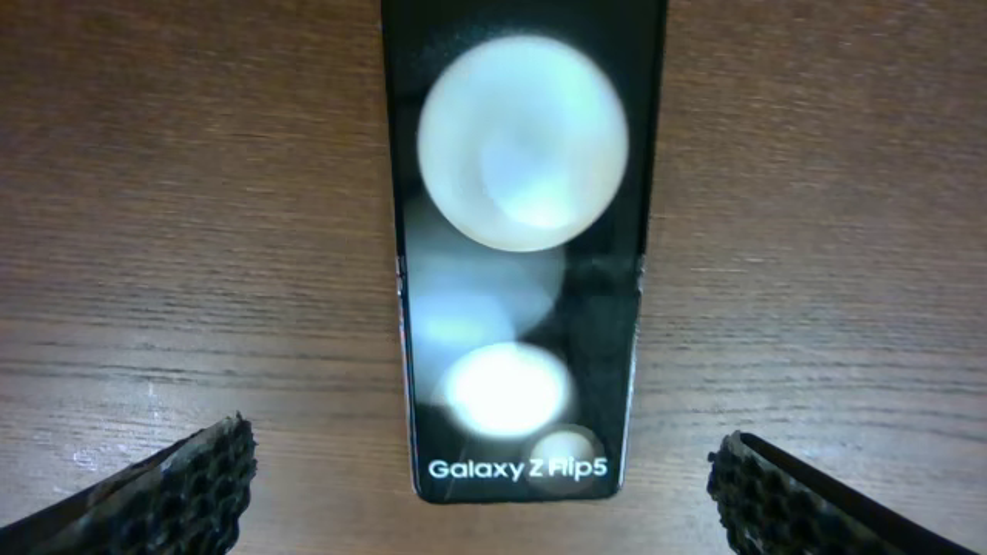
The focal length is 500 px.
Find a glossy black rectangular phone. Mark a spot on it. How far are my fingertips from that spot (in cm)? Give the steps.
Where the fingertips would meet: at (489, 455), depth ≈ 9.5 cm
Glossy black rectangular phone: at (522, 77), depth ≈ 13.1 cm
Forward = object depth - fingertip depth = 13.1 - 9.5 = 3.6 cm
Right of the fingertips ≈ 0.8 cm
Down from the fingertips ≈ -8.6 cm
Straight-line distance = sqrt(forward^2 + right^2 + down^2) = sqrt(3.6^2 + 0.8^2 + (-8.6)^2) = 9.4 cm
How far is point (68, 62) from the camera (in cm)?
13.4
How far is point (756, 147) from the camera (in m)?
0.142
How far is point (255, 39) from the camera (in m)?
0.132
